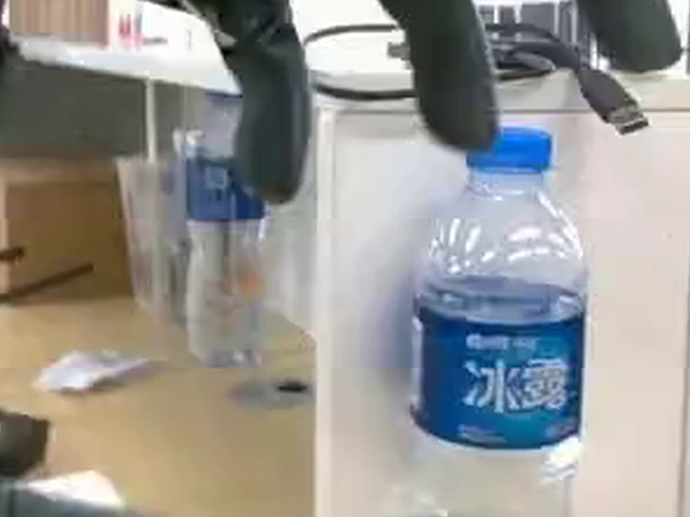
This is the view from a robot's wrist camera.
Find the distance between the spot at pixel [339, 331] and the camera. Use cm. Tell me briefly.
The depth of the spot at pixel [339, 331] is 40.4 centimeters.
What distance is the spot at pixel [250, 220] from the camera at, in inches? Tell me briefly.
The z-distance from the camera to the spot at pixel [250, 220] is 33.4 inches.
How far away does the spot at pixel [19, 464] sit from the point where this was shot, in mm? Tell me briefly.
The camera is separated from the spot at pixel [19, 464] by 630 millimeters.
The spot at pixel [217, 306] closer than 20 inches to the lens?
Nope.
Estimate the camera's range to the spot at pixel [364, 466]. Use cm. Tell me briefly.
Seen from the camera, the spot at pixel [364, 466] lies at a depth of 41.4 centimeters.
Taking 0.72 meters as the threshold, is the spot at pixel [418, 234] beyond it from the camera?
Nope.
